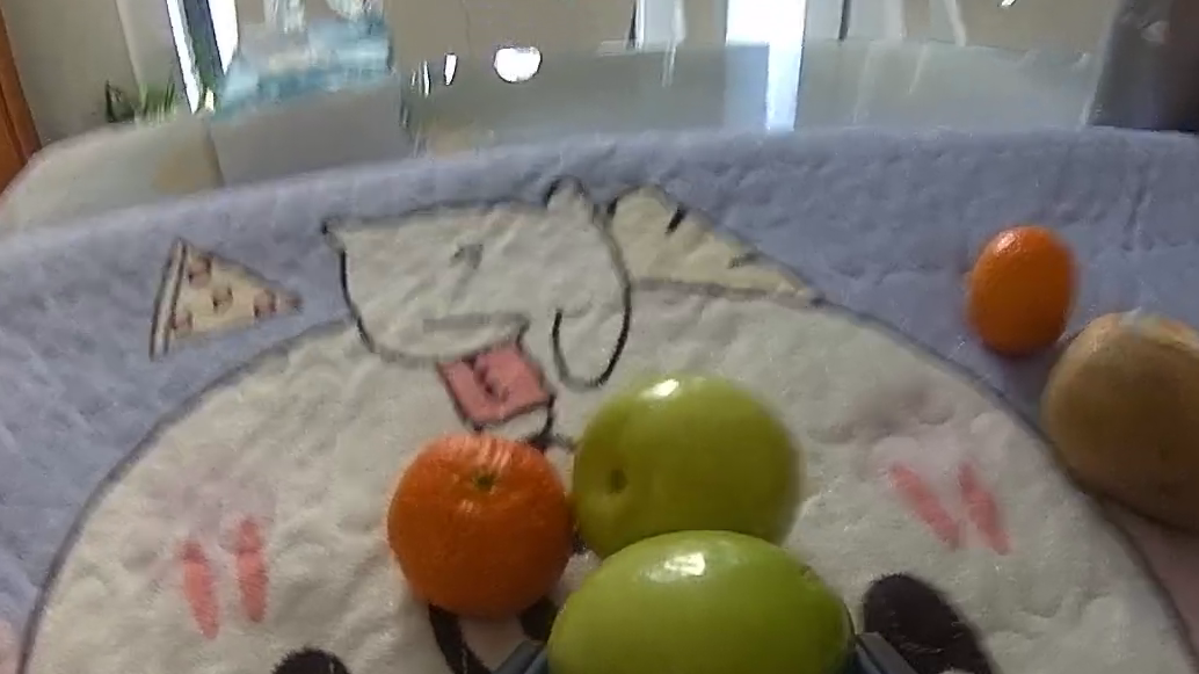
the mandarin near x=479, y=523, width
Give it in cm. Answer: approximately 4.1 cm
What's the depth of the cartoon blanket near x=117, y=382 in this frame? Give it in cm. Answer: approximately 23.0 cm
Depth-wise, the green apple near x=699, y=666 or the mandarin near x=479, y=523: which comes first? Answer: the green apple
